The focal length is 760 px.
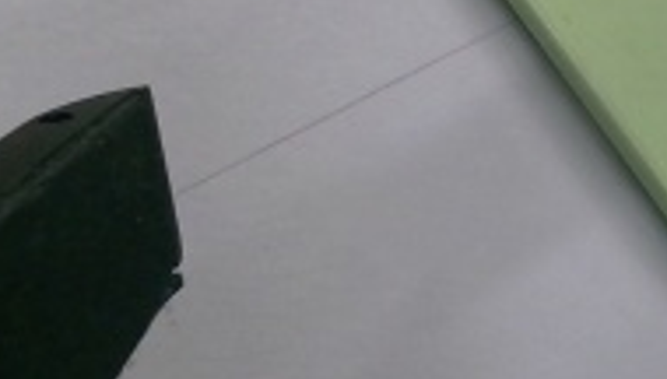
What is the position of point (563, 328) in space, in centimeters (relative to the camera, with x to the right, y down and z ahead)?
(5.3, 3.2, 17.1)

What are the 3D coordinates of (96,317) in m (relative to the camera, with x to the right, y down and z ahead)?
(-0.023, 0.013, 0.082)

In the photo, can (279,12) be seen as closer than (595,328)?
No

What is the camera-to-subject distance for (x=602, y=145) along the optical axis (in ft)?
0.620

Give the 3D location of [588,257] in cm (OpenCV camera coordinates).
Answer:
(6.2, 1.7, 17.8)

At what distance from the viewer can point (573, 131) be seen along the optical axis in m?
0.190

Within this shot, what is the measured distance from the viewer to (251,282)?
0.564 feet

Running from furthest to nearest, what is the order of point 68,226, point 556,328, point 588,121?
1. point 588,121
2. point 556,328
3. point 68,226

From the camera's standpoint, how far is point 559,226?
0.591 ft

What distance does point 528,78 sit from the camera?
0.195m

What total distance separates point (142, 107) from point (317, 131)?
0.328 feet

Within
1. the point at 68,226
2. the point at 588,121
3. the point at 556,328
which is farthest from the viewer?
the point at 588,121

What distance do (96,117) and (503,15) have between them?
0.143m

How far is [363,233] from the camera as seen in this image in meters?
0.177

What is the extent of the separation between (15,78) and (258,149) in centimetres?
5.5

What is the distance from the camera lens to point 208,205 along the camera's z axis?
0.178m

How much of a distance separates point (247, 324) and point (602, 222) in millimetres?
87

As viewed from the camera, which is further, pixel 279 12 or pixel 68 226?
pixel 279 12

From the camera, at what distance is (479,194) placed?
182 mm

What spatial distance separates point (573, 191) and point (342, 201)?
2.26 inches

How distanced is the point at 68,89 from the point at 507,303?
0.362ft

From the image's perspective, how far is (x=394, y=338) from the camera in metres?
0.169

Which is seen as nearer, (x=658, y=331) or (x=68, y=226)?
(x=68, y=226)
